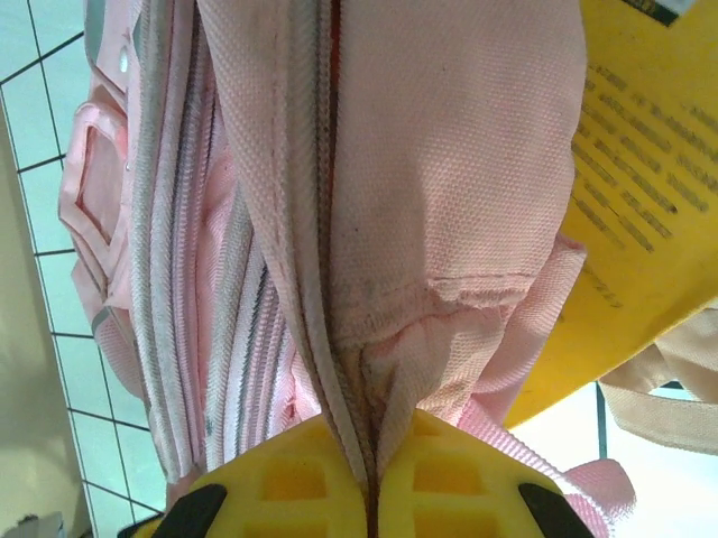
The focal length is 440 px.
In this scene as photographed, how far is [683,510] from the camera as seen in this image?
22.3cm

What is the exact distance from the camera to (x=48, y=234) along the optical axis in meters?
0.512

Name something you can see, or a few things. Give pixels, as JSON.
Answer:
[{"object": "yellow cover", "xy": [651, 168]}]

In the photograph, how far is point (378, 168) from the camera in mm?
75

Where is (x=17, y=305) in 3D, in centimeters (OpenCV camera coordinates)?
(-44.3, 4.1, 57.0)

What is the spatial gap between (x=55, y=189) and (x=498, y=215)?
54.3 cm

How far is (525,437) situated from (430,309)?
0.695ft

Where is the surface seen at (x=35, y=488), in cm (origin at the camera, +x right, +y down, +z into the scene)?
(-44.0, 29.2, 59.7)

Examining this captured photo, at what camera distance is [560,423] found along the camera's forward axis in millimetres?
248

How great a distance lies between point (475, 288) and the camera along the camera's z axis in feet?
0.311

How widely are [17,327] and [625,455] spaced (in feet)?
2.234

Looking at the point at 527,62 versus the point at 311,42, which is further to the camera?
the point at 527,62

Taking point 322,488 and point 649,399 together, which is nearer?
point 322,488

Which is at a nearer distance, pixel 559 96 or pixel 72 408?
pixel 559 96

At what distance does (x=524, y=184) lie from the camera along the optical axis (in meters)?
0.094

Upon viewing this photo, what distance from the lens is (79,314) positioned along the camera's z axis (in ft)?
1.661

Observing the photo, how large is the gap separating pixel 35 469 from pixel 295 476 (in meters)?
0.717

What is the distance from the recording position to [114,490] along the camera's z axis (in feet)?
1.766
